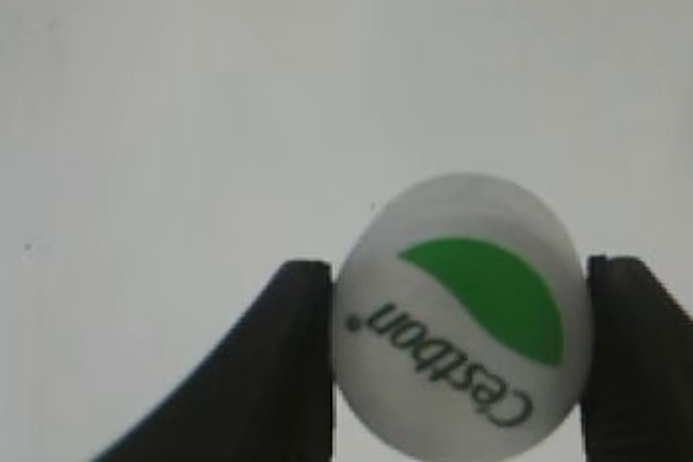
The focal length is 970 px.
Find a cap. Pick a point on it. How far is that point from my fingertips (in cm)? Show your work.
Where the fingertips would meet: at (463, 336), depth ~ 12.1 cm
Cap: at (459, 319), depth ~ 10.6 cm
Forward = object depth - fingertip depth = 10.6 - 12.1 = -1.5 cm
Right of the fingertips ~ 0.0 cm
Down from the fingertips ~ -0.5 cm
Total distance = sqrt(forward**2 + right**2 + down**2) = sqrt((-1.5)**2 + 0.0**2 + (-0.5)**2) = 1.6 cm
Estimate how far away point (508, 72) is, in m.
0.175
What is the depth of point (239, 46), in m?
0.177
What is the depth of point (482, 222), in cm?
10.8
